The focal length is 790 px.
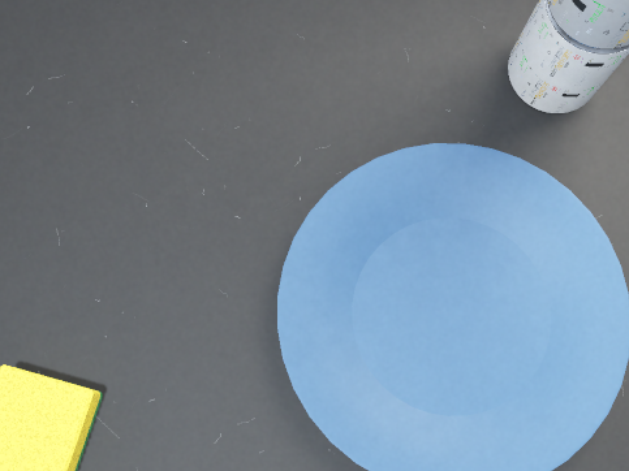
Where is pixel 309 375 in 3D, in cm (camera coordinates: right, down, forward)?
(-0.3, 10.0, 55.8)

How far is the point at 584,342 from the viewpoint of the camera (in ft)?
1.871

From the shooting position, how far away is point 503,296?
1.921ft

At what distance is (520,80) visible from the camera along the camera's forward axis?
60.9 cm

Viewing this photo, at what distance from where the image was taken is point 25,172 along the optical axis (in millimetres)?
609

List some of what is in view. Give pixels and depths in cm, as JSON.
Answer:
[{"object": "sponge", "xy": [25, 454], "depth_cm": 53.0}, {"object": "plate", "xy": [453, 319], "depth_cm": 58.1}]

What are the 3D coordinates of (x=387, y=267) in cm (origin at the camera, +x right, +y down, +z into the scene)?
(5.5, 2.4, 59.0)

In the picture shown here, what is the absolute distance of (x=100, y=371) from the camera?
1.880 ft

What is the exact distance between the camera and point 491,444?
21.73 inches

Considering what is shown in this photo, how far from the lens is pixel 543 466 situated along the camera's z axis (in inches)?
21.31

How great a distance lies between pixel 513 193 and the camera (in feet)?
1.956
